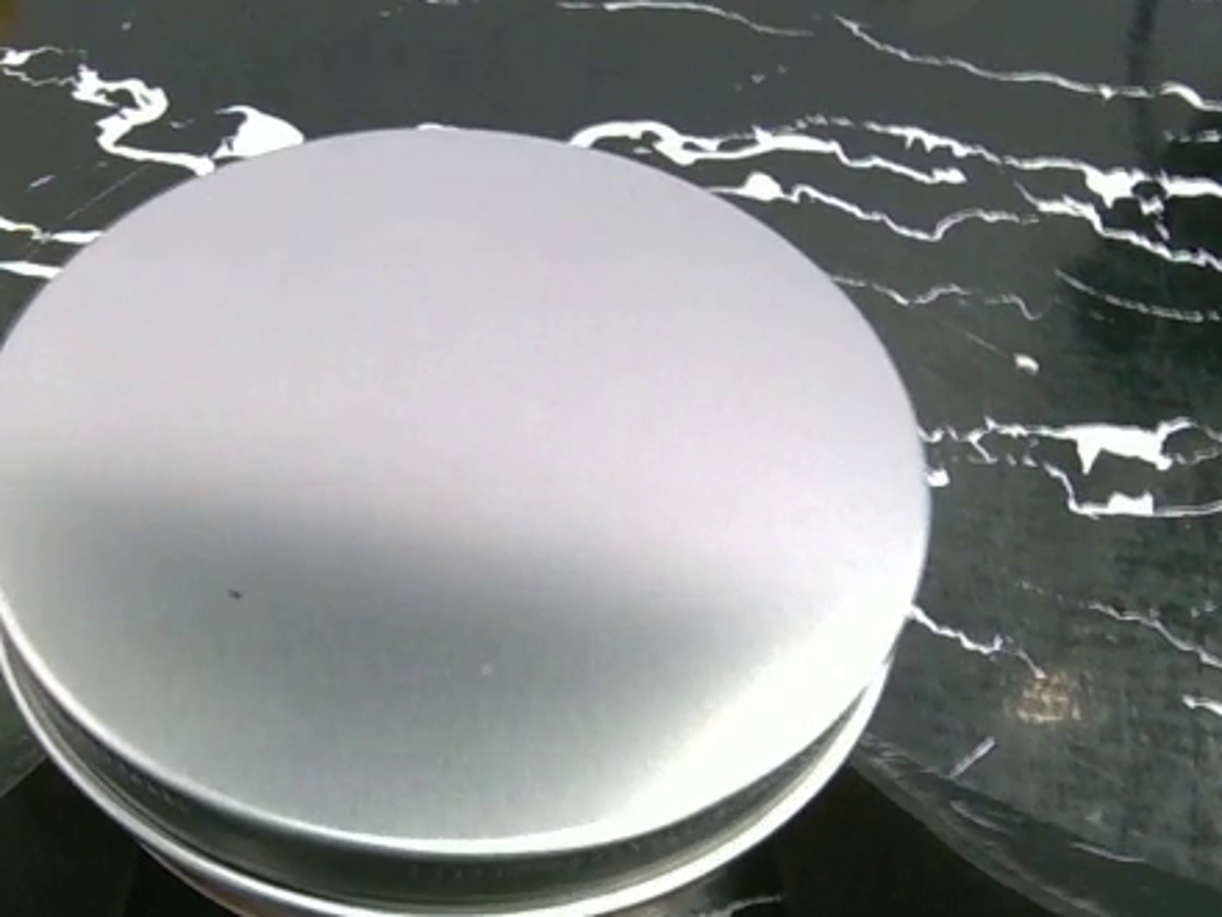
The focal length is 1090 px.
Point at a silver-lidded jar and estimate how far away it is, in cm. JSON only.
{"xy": [451, 493], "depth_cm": 9.1}
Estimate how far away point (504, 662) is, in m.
0.084
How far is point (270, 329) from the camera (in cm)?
10.0
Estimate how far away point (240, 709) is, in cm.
8.1
